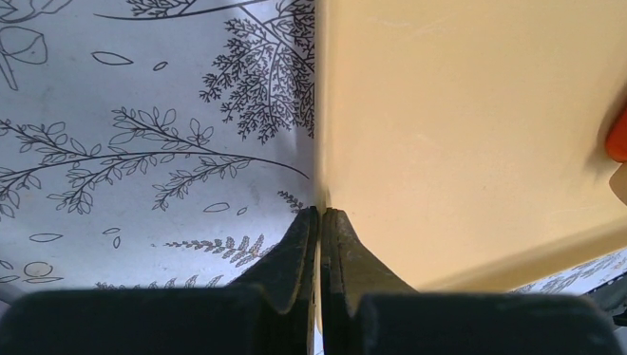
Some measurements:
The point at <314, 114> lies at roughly 5.2 inches from the camera.
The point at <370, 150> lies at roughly 5.8 inches from the camera.
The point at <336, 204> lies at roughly 6.3 inches from the camera.
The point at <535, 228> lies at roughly 8.8 inches from the camera.
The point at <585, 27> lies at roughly 5.8 inches from the camera.
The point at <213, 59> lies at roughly 4.4 inches from the camera.
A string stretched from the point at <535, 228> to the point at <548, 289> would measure 3.9 inches.
